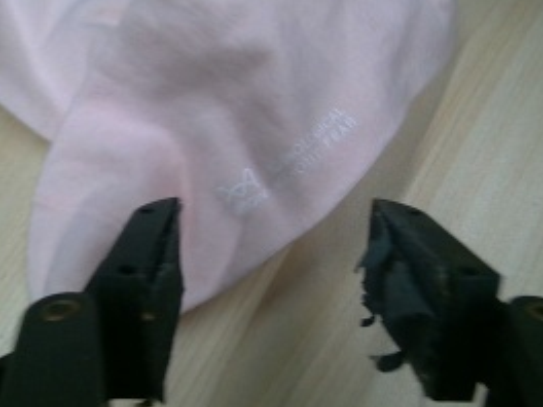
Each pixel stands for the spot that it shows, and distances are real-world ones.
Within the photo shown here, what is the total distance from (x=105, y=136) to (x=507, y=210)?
123 millimetres

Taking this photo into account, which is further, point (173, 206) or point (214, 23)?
point (214, 23)

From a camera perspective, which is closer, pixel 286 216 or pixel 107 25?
pixel 286 216

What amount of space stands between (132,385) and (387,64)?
10.8 cm

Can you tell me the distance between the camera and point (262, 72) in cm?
11.9

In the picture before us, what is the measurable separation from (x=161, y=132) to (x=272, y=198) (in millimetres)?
34

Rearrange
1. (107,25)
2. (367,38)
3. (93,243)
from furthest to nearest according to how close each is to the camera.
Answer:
(107,25) → (367,38) → (93,243)

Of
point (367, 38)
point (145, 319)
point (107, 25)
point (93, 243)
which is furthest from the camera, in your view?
point (107, 25)

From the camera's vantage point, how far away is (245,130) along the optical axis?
11.8 cm

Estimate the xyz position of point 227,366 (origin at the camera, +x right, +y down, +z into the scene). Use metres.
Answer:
(-0.014, 0.050, 0.134)

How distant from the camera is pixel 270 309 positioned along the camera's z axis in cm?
13.8

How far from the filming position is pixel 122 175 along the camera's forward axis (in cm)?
11.4

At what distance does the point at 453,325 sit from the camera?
72 millimetres

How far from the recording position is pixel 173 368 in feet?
0.44

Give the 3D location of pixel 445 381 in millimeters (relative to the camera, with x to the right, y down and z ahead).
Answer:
(28, 29, 74)

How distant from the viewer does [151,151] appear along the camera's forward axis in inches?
4.47

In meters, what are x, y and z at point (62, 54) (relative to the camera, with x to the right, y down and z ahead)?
(-0.077, -0.055, 0.160)

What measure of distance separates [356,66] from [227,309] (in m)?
0.08

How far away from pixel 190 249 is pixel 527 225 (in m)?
0.10

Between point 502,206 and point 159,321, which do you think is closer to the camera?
point 159,321

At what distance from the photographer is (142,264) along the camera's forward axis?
7.2 cm

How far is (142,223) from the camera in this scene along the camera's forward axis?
0.08 metres

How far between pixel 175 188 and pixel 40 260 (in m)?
0.04
